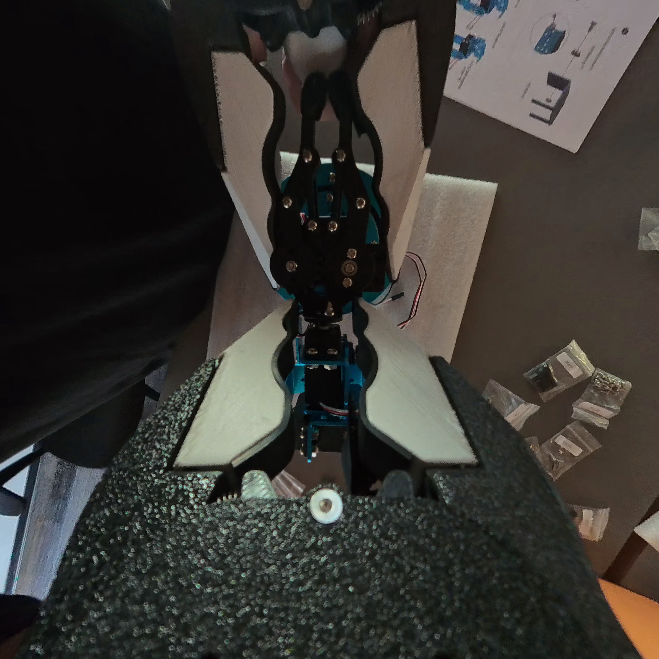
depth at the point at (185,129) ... 224 millimetres
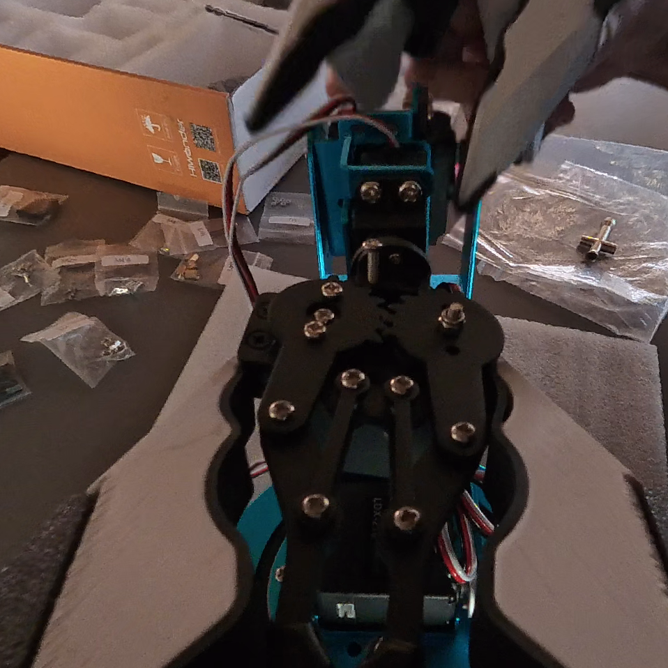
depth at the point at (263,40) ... 512 millimetres
